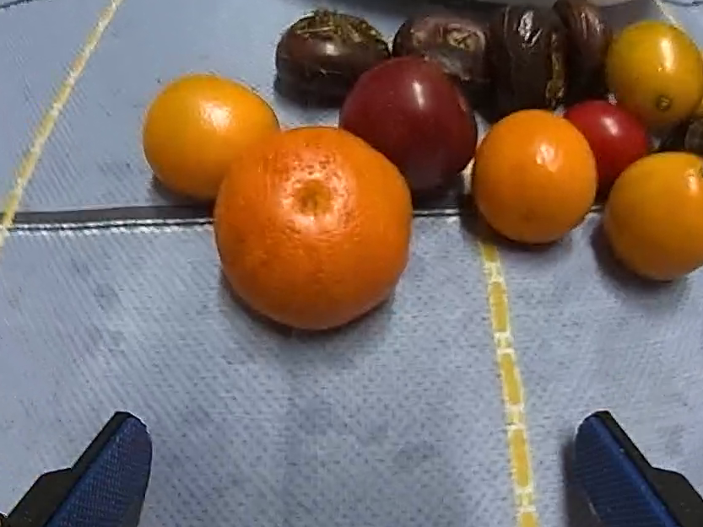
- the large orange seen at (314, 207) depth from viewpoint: 10 cm
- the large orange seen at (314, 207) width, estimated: 4 cm
